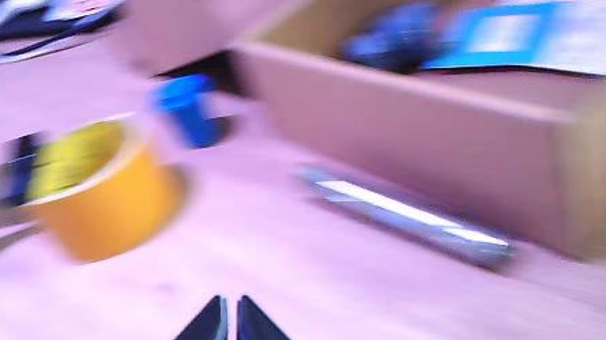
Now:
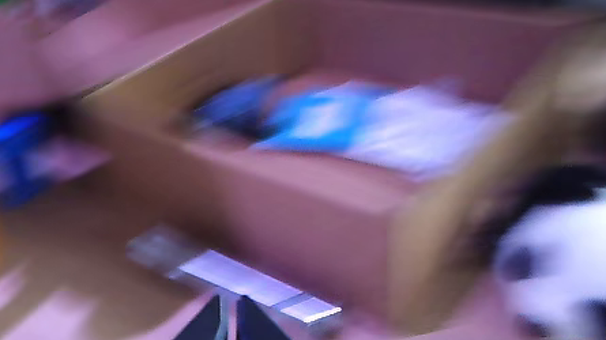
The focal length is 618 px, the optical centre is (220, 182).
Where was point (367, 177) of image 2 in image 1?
[549, 89]
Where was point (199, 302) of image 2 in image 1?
[362, 225]
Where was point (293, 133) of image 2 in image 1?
[464, 50]
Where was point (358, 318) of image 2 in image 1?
[532, 235]
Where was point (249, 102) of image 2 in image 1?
[413, 25]
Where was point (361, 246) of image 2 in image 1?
[527, 156]
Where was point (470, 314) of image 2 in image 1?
out of view
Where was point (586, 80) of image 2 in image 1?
out of view
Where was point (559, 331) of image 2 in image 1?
out of view
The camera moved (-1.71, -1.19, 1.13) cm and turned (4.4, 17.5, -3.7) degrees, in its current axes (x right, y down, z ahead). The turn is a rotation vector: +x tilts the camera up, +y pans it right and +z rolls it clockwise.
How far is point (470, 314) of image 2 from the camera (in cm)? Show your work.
Same point in image 1: out of view, so can't triangulate
Depth by eye ≈ 27.4 cm
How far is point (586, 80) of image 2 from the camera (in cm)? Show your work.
Same point in image 1: out of view, so can't triangulate
Depth by eye ≈ 43.0 cm
